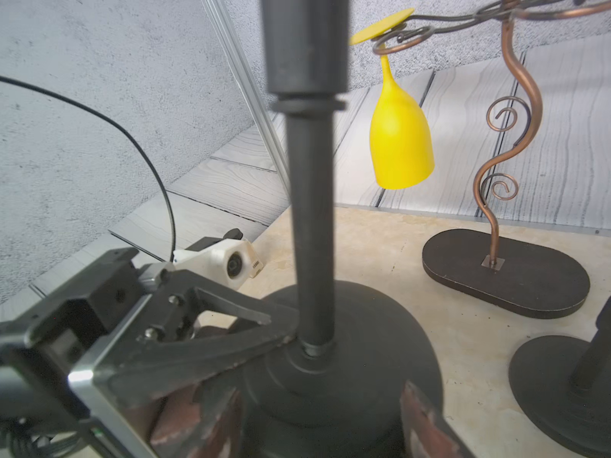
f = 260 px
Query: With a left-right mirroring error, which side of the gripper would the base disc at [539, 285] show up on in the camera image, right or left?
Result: Left
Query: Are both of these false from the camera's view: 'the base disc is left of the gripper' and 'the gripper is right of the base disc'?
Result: Yes
